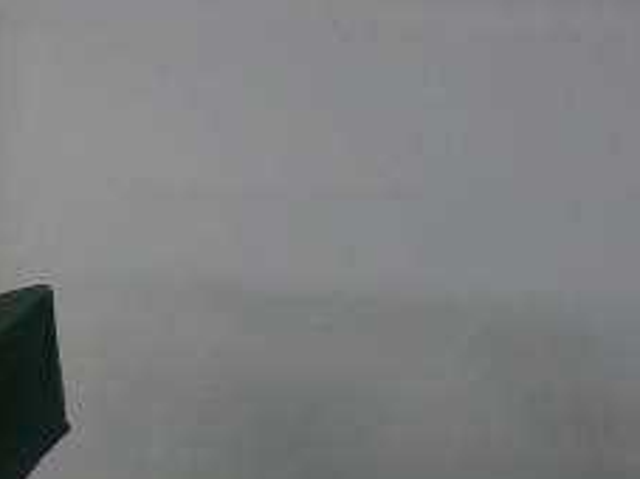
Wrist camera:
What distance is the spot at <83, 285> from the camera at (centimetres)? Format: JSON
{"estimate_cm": 15.3}
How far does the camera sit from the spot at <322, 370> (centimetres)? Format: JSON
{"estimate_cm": 13.7}
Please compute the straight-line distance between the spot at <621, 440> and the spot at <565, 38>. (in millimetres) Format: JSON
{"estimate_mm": 134}
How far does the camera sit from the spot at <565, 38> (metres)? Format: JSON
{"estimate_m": 0.205}
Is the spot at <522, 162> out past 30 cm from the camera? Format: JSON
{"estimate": false}
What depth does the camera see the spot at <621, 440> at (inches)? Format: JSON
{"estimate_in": 4.9}
